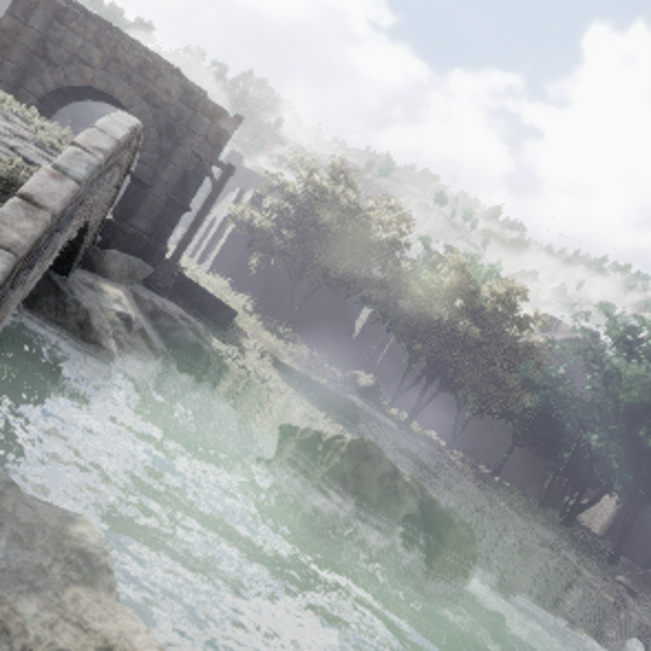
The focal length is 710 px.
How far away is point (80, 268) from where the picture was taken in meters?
18.3

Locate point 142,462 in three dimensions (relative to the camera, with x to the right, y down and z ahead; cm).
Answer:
(-357, 273, 1438)

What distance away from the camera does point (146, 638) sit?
438cm

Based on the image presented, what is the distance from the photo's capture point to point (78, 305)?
1432 centimetres

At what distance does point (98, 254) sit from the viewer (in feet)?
60.8

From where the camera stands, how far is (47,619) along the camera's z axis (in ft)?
14.2

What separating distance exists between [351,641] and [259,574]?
74.8 inches

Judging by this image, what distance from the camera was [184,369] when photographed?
65.0 ft

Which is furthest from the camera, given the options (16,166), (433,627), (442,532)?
(442,532)

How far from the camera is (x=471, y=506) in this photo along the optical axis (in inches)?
1066

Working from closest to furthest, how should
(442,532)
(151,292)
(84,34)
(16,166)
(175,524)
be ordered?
(16,166), (175,524), (442,532), (151,292), (84,34)

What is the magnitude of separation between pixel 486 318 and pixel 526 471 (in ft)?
79.2

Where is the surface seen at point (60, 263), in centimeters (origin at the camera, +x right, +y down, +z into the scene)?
(-521, -122, 1459)

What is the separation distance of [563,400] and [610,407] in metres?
2.75

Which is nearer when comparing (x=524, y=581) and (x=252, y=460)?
(x=252, y=460)

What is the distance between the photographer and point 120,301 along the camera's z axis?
16648mm

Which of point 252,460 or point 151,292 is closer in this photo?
point 252,460

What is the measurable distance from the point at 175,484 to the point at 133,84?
14844 mm

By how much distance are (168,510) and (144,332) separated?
222 inches

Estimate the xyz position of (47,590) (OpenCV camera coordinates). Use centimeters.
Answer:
(-168, 163, 449)

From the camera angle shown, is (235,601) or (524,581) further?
(524,581)

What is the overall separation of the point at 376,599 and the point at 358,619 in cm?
226

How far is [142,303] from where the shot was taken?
18639 mm
